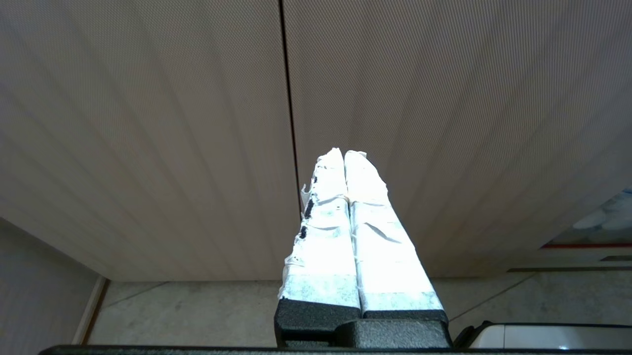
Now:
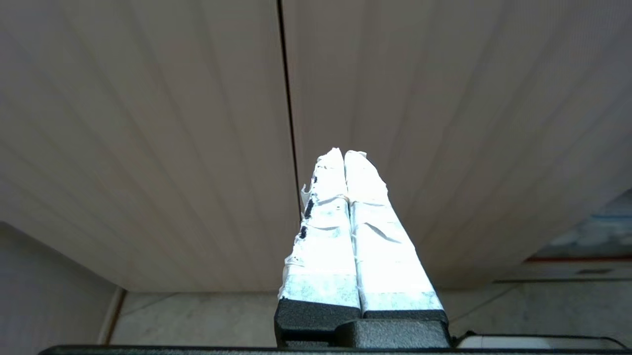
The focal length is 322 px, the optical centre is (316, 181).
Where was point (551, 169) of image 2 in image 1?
[601, 119]
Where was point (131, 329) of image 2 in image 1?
[114, 322]
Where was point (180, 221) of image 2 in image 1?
[159, 190]
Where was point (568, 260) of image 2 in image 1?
[590, 245]
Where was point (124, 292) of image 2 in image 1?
[107, 281]
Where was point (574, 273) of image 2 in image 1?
[597, 260]
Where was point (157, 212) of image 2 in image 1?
[131, 178]
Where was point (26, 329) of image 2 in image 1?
out of view
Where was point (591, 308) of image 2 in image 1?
[615, 299]
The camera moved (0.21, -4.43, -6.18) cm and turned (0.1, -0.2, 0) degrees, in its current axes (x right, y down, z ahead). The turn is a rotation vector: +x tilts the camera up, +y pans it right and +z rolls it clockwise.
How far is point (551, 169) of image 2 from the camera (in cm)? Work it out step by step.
Match in image 1: (601, 119)
Lens distortion: small
With the camera's turn undone = (601, 119) rotated by (-0.1, 0.2, 0) degrees = (603, 119)
Parallax in x = 603 - 551 = 52 px
Pixels from centre = 603 - 316 = 287 px
Depth = (focal length * move right - pixels from centre * move ahead) / parallax = (322 * 0.21 - 287 * (-6.18)) / 52 = (67.62 - (-1773.66)) / 52 = 1841.28 / 52 = 35.4 cm
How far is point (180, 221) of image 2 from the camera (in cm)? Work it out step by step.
Match in image 1: (159, 190)
Lens distortion: small
With the camera's turn undone = (159, 190) rotated by (-0.1, 0.2, 0) degrees = (160, 191)
Parallax in y = 191 - 221 = -30 px
Pixels from centre = 191 - 181 = 10 px
Depth = (focal length * move down - pixels from centre * move ahead) / parallax = (322 * (-4.43) - 10 * (-6.18)) / (-30) = (-1426.46 - (-61.8)) / (-30) = -1364.66 / (-30) = 45.5 cm
